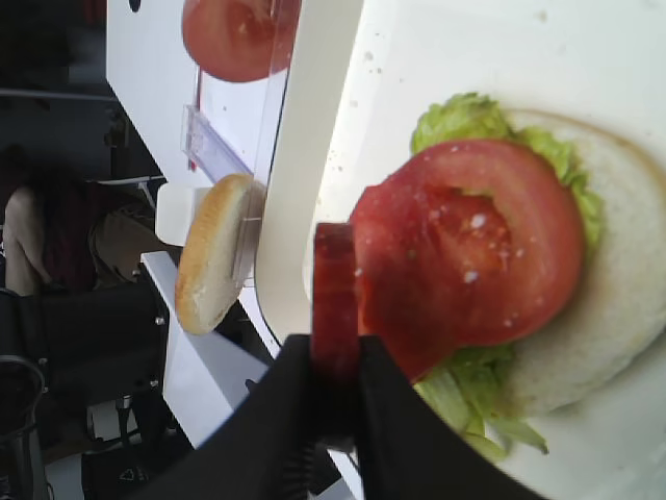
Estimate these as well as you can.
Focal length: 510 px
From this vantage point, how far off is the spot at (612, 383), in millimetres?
Looks like 135mm.

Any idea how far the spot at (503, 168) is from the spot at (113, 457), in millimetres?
roughly 2573mm

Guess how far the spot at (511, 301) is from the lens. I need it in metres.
I'd estimate 0.123m.

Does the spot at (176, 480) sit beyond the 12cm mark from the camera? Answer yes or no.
No.

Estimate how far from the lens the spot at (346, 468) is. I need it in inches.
10.2in.

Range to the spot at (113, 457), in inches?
I'd estimate 89.1in.

